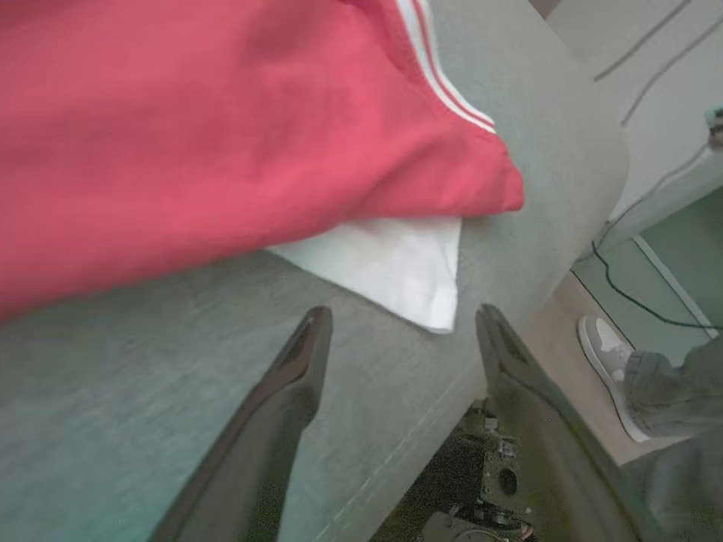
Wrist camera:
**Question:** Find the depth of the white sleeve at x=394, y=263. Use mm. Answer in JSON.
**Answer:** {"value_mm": 155}

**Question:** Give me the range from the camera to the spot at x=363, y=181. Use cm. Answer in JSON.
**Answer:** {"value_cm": 14}

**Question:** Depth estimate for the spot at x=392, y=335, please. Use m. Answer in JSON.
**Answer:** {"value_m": 0.15}

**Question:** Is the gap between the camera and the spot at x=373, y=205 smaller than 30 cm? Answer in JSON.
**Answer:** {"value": true}

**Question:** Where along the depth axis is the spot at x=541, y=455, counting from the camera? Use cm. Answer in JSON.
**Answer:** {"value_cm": 6}

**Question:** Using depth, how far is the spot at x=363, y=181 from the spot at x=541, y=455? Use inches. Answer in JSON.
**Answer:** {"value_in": 4}

